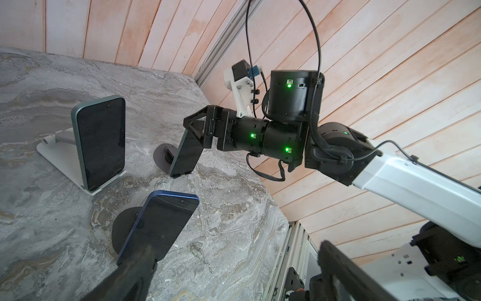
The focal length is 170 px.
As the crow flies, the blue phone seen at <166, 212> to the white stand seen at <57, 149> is 0.225 m.
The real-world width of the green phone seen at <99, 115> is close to 0.068 m.
